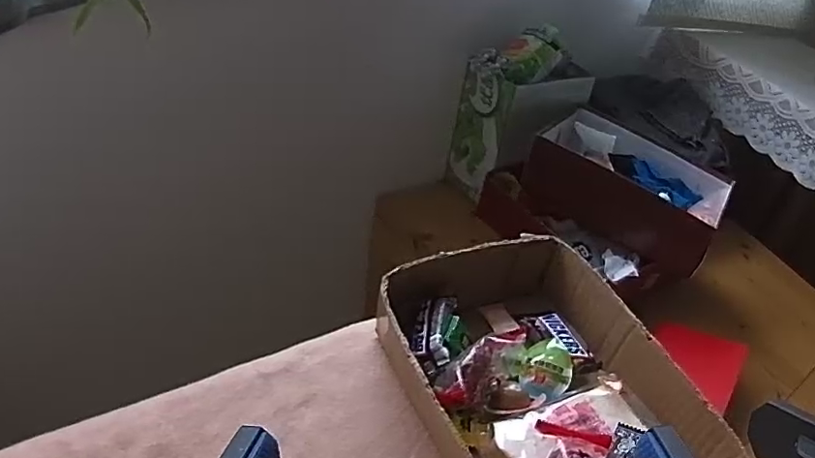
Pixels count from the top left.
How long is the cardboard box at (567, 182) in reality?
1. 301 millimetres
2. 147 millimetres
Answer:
1
